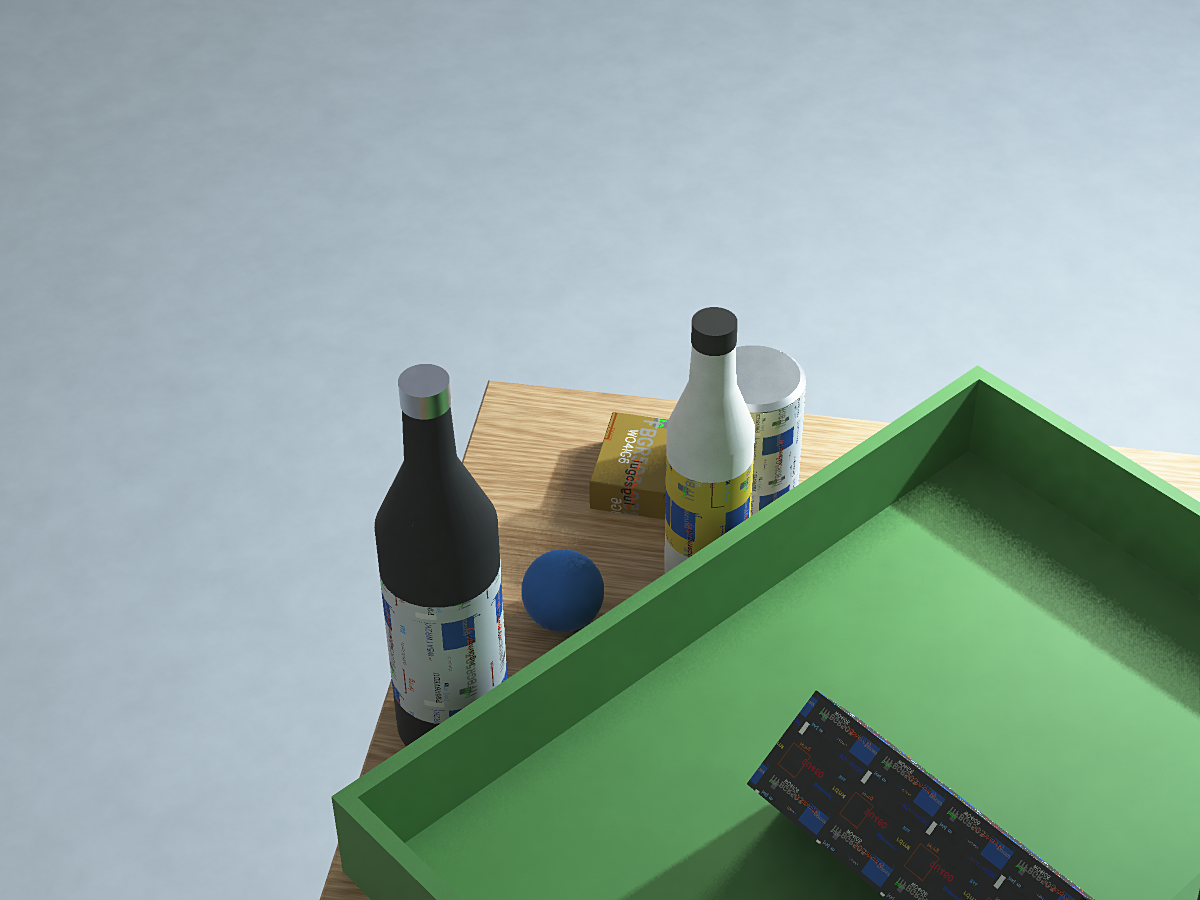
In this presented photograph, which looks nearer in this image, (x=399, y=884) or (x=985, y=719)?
(x=399, y=884)

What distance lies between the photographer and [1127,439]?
2.55m

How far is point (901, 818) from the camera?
124.9 centimetres

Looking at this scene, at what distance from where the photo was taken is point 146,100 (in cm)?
312.0

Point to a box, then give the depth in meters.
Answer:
(631, 467), 1.559 meters

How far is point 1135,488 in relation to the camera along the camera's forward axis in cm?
148.4

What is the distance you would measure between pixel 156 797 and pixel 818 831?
1071 millimetres

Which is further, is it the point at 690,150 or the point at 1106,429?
the point at 690,150

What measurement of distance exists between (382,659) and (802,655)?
926mm

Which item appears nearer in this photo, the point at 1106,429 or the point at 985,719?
the point at 985,719

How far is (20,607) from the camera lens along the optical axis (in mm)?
2356

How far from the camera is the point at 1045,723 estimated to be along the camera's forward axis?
55.32 inches

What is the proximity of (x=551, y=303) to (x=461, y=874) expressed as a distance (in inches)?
59.28

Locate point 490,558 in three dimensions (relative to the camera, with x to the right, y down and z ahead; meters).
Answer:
(-0.067, 0.067, 1.289)

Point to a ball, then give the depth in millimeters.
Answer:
(562,590), 1436 millimeters

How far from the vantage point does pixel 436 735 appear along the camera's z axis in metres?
1.31

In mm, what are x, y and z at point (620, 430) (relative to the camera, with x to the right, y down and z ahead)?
(16, -15, 1589)

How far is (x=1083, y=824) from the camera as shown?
1.34 meters

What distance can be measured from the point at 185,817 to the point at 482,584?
0.96 metres
